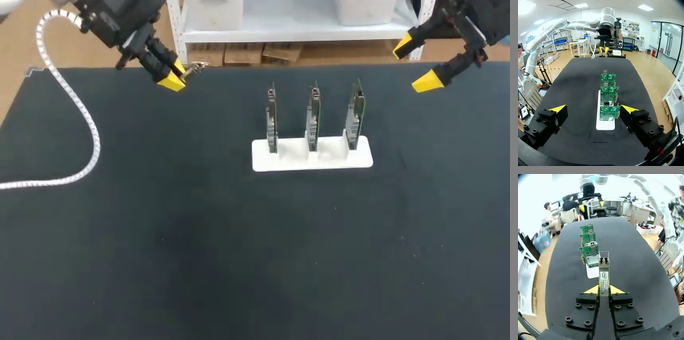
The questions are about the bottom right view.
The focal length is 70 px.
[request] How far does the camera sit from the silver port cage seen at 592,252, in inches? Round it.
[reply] about 10 inches
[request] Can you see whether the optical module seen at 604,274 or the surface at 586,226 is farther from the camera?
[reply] the surface at 586,226
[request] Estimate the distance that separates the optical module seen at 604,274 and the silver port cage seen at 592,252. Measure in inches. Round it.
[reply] about 6 inches
